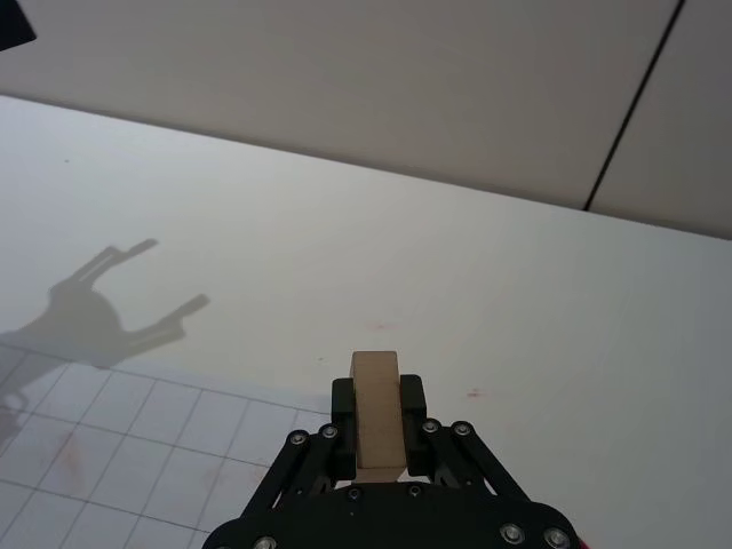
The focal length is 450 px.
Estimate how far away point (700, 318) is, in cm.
33.0
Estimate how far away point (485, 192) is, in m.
0.416
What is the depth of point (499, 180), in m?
0.412
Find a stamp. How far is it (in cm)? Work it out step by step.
Pixel: (375, 418)
Edge pixels: (356, 417), (400, 414)
Apparent span = √((400 - 356)² + (417 - 414)²) = 44 px
Real span ≈ 1.6 cm
Depth = focal length × real span / apparent span = 450 × 1.6 / 44 = 16.4 cm
